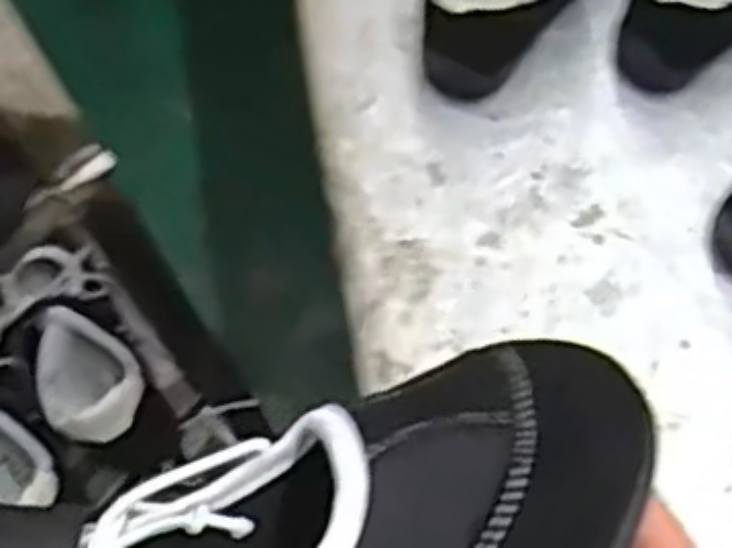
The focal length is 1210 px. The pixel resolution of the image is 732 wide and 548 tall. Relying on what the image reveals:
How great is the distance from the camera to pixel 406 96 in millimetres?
790

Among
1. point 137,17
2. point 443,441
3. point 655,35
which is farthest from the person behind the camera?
point 137,17

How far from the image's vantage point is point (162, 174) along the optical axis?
1670 millimetres

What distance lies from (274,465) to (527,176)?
19.86 inches

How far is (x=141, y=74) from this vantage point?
5.495ft

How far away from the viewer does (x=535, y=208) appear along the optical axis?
2.481ft

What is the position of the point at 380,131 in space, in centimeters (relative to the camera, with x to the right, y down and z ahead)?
(1.0, -9.1, 78.6)

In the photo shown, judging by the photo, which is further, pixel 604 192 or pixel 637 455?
pixel 604 192

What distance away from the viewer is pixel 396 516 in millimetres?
242

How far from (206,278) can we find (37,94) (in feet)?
3.58

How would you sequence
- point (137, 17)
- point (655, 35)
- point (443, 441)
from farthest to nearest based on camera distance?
point (137, 17)
point (655, 35)
point (443, 441)

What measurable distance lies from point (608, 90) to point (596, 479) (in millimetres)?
567

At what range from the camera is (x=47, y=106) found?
57.3cm

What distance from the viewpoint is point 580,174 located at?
29.89 inches

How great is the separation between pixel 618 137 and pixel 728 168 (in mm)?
72

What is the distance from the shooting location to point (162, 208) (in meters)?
1.67

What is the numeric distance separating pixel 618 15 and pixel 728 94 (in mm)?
88

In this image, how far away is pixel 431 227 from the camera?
0.76 metres

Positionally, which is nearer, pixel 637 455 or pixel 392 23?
pixel 637 455

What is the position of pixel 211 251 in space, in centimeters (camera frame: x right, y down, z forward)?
(-20.4, -2.8, 164.8)

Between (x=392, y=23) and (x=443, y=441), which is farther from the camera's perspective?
(x=392, y=23)

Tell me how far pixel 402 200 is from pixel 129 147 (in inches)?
38.57

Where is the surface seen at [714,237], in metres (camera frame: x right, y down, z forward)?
(0.215, -0.023, 0.735)
